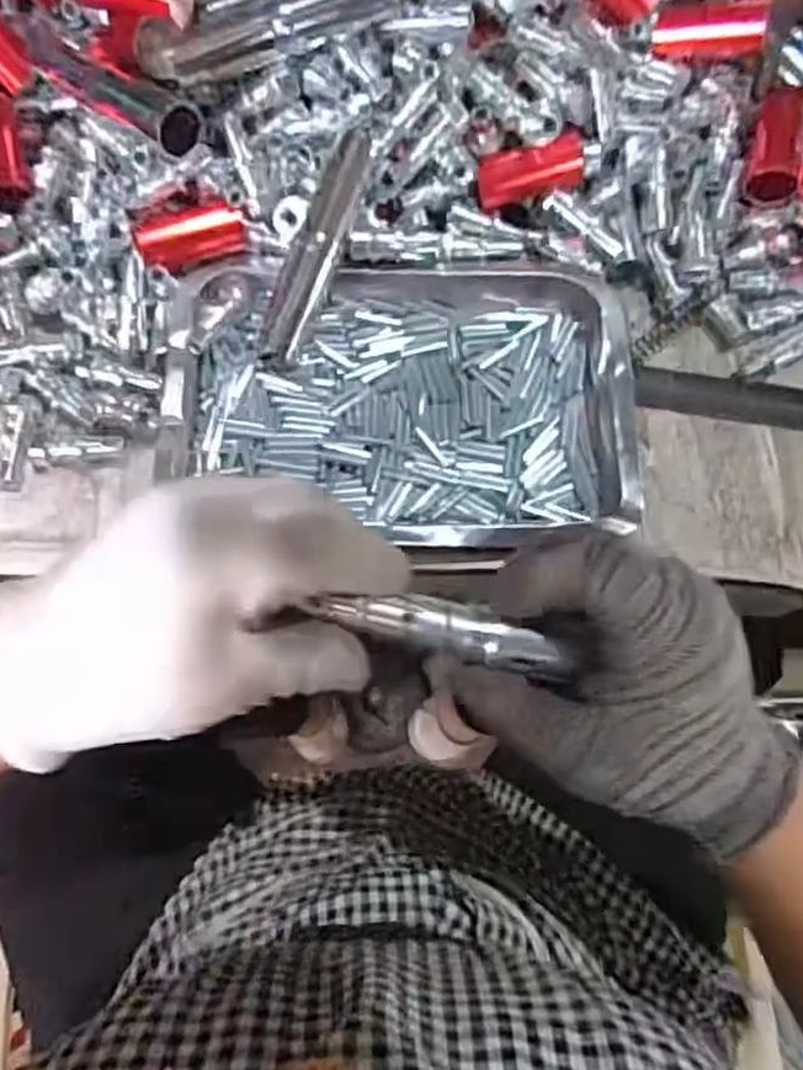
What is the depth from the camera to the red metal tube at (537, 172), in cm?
46.0
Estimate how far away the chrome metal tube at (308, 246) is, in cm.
42.9
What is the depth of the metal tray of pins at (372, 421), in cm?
43.5
